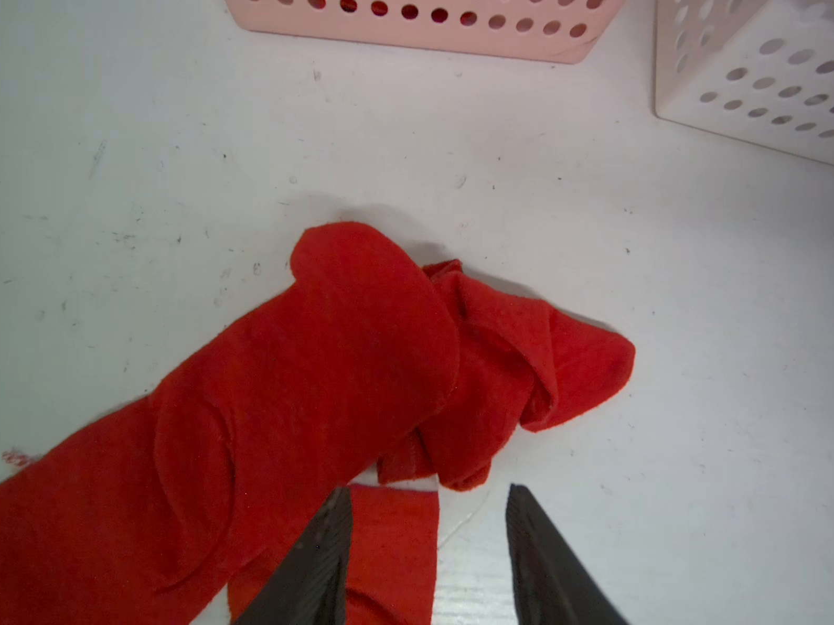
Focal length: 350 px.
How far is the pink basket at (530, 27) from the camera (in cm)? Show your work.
True span ≈ 18.4 cm
Opposite edges: (248, 29), (604, 29)
Span in the image = 604 − 248 = 356 px
Depth = focal length × true span / span in the image = 350 × 18.4 / 356 = 18.1 cm
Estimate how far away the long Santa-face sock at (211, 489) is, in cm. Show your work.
True span ≈ 7.6 cm
Opposite edges: (141, 399), (260, 552)
Span in the image = √((260 − 141)² + (552 − 399)²) = 194 px
Depth = focal length × true span / span in the image = 350 × 7.6 / 194 = 13.7 cm
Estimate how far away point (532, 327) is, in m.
0.147
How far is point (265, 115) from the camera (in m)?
0.178
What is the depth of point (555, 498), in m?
0.164
